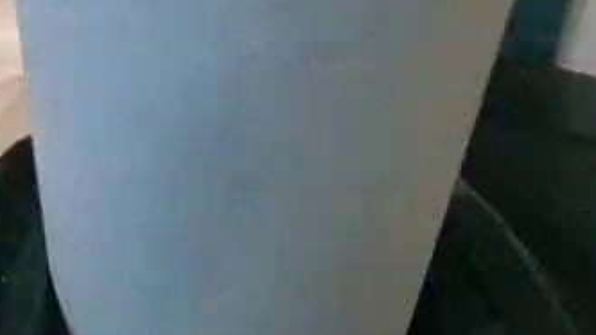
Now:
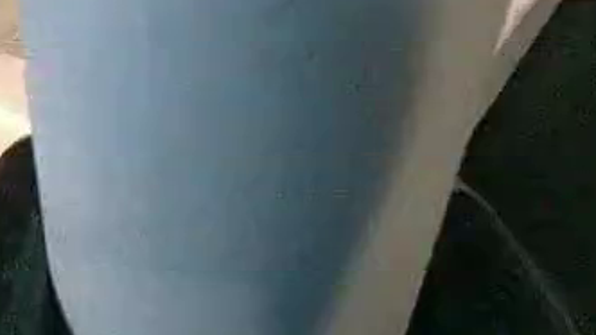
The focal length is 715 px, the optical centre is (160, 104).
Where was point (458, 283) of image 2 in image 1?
on the gripper
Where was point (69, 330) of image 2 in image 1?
on the gripper
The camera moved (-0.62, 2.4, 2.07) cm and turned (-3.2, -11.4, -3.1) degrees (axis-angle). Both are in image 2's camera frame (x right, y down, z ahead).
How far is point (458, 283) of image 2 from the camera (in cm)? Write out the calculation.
Same point in image 1: it moves with the camera, so can't triangulate
Depth by eye ≈ 7.0 cm
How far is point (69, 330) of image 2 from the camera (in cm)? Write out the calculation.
Same point in image 1: it moves with the camera, so can't triangulate
Depth by eye ≈ 7.0 cm
